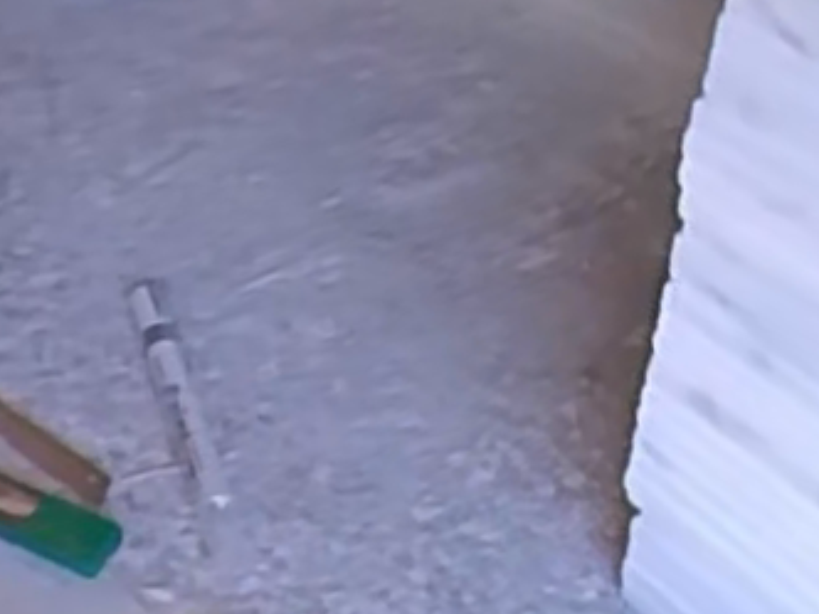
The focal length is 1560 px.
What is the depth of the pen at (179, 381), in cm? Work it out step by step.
Opposite edges: (138, 280), (215, 509)
Physical size across the line of sight ≈ 10.8 cm
Size in pixels = √((215 − 138)² + (509 − 280)²) = 242 px
Distance from the camera = focal length × physical size / size in pixels = 1560 × 10.8 / 242 = 69.6 cm
